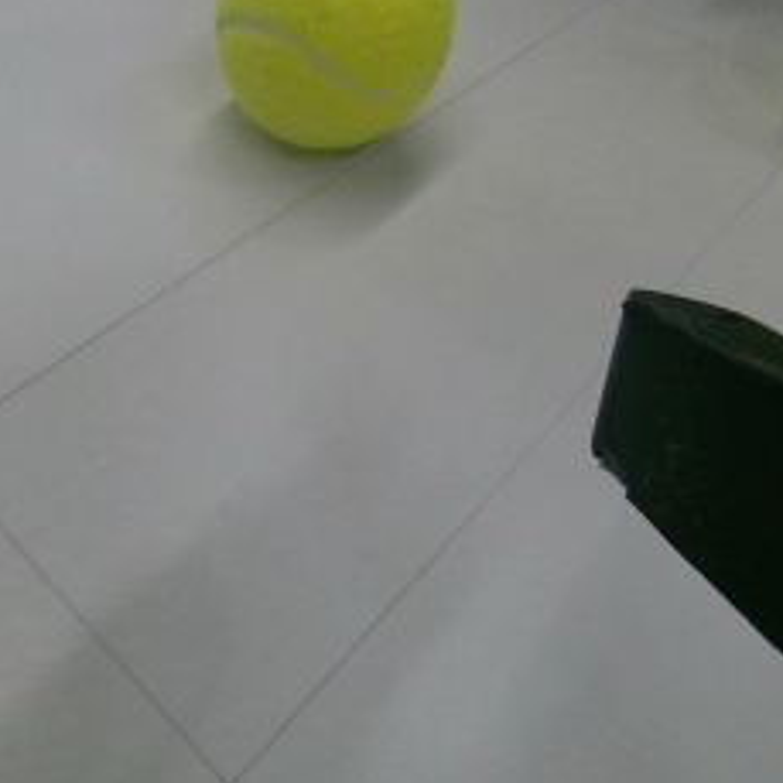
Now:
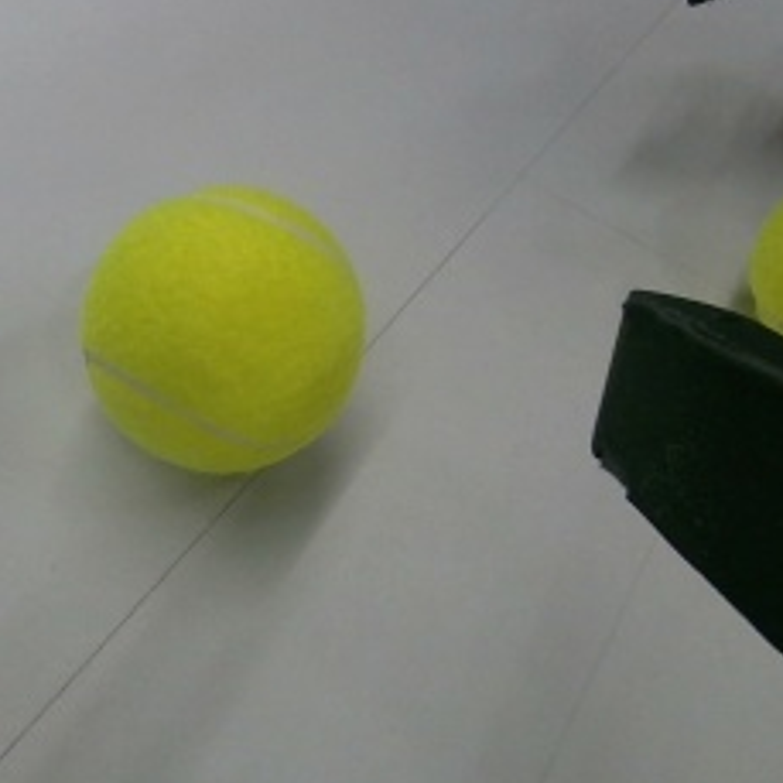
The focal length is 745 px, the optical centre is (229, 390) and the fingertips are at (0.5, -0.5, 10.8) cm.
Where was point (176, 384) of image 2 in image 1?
[296, 15]
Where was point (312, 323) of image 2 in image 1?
out of view
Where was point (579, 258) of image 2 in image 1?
[653, 58]
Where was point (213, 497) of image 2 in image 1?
[311, 180]
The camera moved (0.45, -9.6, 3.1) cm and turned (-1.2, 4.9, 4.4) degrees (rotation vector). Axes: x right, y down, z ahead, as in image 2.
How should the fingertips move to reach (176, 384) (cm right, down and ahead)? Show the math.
Same point in image 1: (296, 15)
Lens distortion: small
Without the rotation = (296, 15) rotated by (1.2, -4.9, -4.4) degrees = (203, -5)
Parallax in y = -5 - 384 = -389 px
Pixels from centre = -5 - 390 = -395 px
Depth = (focal length * move down - pixels from centre * move ahead) / parallax = (745 * (-9.6) - (-395) * 3.1) / (-389) = (-7152 - (-1224.5)) / (-389) = -5927.5 / (-389) = 15.2 cm
Right of the camera = (x - centre x) * depth / focal length = (176 - 229) * 15.2 / 745 = -1.1 cm
Down from the camera = (y - centre y) * depth / focal length = (384 - 390) * 15.2 / 745 = -0.1 cm
From the fingertips = (right, down, depth) - fingertips = (-1.1, -0.1, 15.2) - (0.5, -0.5, 10.8) = (-1.6, 0.4, 4.4) cm
Is that point where the fingertips would close? no
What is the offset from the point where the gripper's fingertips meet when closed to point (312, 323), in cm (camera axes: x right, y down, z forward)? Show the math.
Same point in image 1: out of view, so can't triangulate
Estimated depth ≈ 15.3 cm
Right of the camera = (x - centre x) * depth / focal length = (312 - 229) * 15.3 / 745 = 1.7 cm
Down from the camera = (y - centre y) * depth / focal length = (323 - 390) * 15.3 / 745 = -1.4 cm
From the fingertips = (right, down, depth) - fingertips = (1.7, -1.4, 15.3) - (0.5, -0.5, 10.8) = (1.2, -0.9, 4.5) cm
Is that point where the fingertips would close? no
